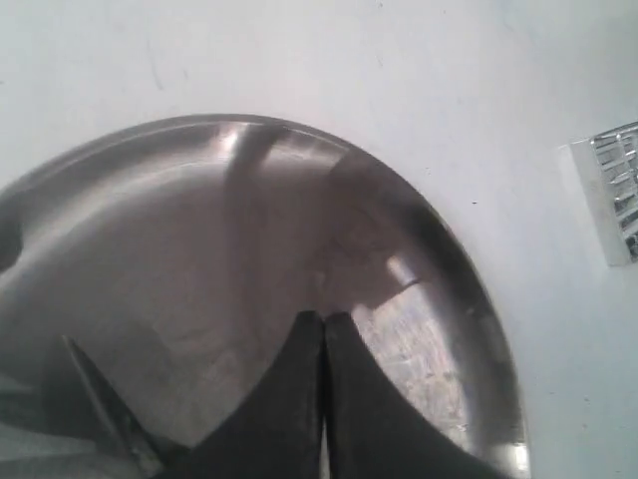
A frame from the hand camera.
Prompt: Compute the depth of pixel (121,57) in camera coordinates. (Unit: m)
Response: 0.168 metres, roughly.

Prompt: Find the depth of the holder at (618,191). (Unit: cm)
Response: That's 39.2 centimetres.

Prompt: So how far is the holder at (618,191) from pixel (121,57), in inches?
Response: I'd say 15.0 inches.

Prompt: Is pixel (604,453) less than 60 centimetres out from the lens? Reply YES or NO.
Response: YES

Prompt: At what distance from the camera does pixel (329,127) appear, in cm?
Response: Roughly 22.5 centimetres.

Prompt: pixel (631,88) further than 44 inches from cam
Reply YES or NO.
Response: NO

